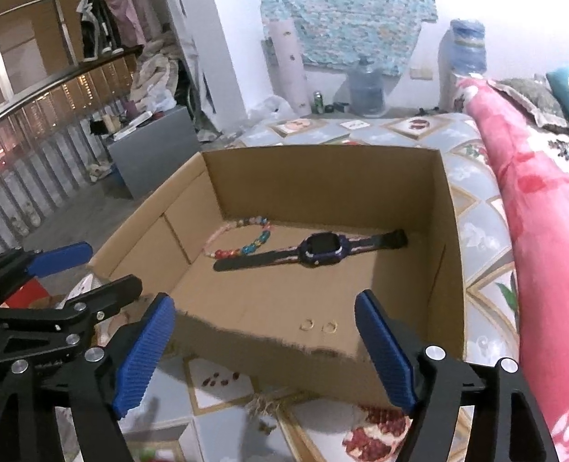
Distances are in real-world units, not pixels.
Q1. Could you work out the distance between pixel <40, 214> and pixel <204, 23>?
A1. 195 centimeters

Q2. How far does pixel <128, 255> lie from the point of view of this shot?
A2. 24 centimeters

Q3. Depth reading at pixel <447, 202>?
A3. 19 centimeters

